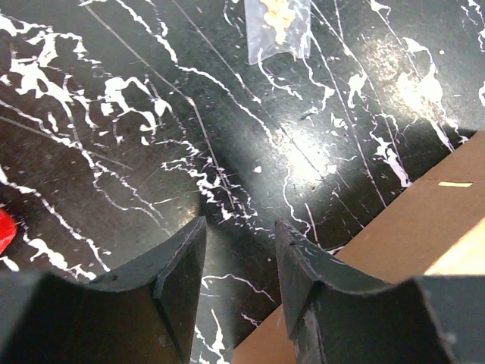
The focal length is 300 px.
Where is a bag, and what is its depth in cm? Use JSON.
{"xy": [276, 23], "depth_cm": 17.8}
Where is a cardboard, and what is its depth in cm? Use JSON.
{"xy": [430, 233], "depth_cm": 13.5}
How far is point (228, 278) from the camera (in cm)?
20.8
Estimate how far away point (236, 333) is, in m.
0.22
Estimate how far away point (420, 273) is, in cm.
11.8
